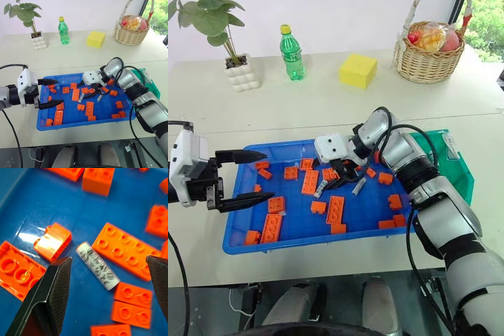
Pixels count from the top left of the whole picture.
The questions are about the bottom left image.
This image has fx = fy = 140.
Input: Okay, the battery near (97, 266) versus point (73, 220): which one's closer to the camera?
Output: Pretty sure it's the battery near (97, 266).
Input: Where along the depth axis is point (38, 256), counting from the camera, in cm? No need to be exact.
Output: It's 13 cm away.
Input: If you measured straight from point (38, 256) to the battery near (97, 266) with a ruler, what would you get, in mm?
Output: It's about 54 mm.
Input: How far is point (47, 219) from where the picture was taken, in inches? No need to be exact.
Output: About 6 in from the camera.
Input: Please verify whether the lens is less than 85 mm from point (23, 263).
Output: No.
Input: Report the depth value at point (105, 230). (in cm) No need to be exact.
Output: It's 13 cm away.
